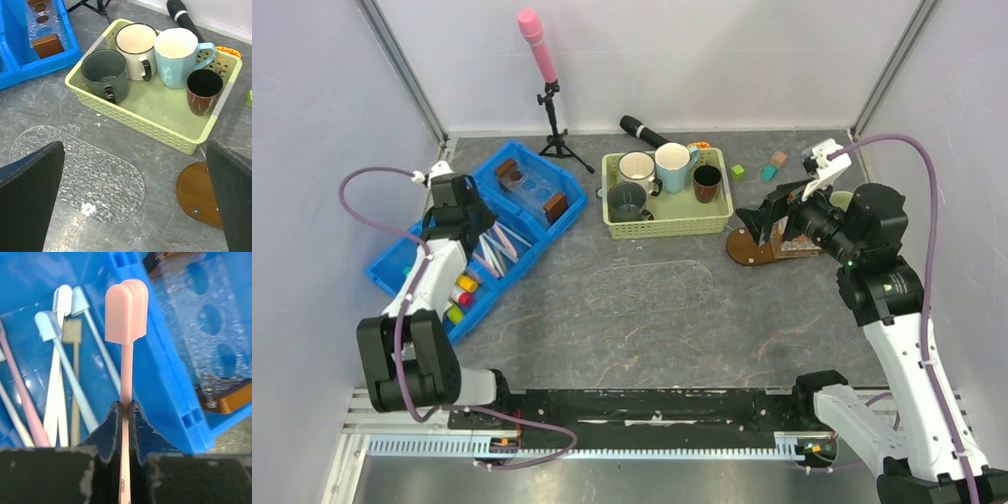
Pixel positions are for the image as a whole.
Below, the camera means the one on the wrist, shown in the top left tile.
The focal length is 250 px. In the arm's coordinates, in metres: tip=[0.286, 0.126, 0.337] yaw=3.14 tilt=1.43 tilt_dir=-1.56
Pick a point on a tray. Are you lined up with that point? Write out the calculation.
Tray: pixel (198, 193)
Going straight down, the gripper lands at: (151, 224)
Error right in the picture ≈ 0.080 m
Error up in the picture ≈ 0.043 m
Picture right, in the arm's axes = (cos(yaw), sin(yaw)) = (cos(3.14), sin(3.14)) = (-1.000, 0.002)
Picture up, in the arm's axes = (-sin(yaw), cos(yaw)) = (-0.002, -1.000)
Move = error right * picture right + error up * picture up = 0.080 * (-1.000, 0.002) + 0.043 * (-0.002, -1.000) = (-0.080, -0.043) m
Target = tip + move = (0.286, 0.126) + (-0.080, -0.043) = (0.206, 0.083) m
Distance to move = sqrt((-0.080)^2 + (-0.043)^2) = 0.091 m
Lined up (within 0.02 m)? 0.091 >= 0.02, so no
